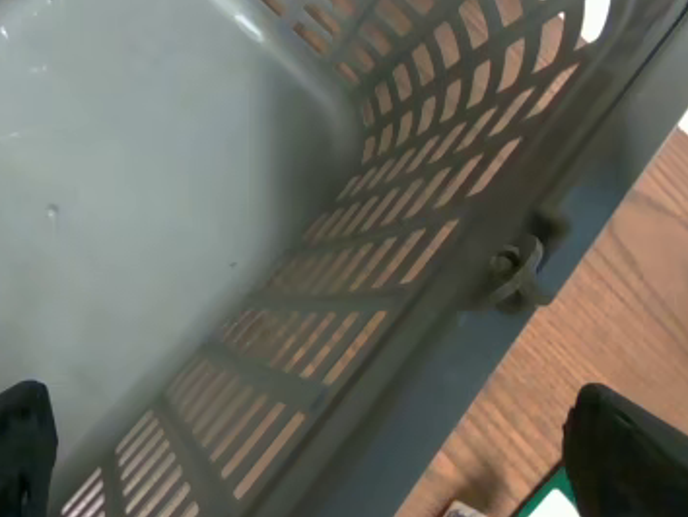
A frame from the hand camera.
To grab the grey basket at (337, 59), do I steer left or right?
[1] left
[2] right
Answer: [2] right
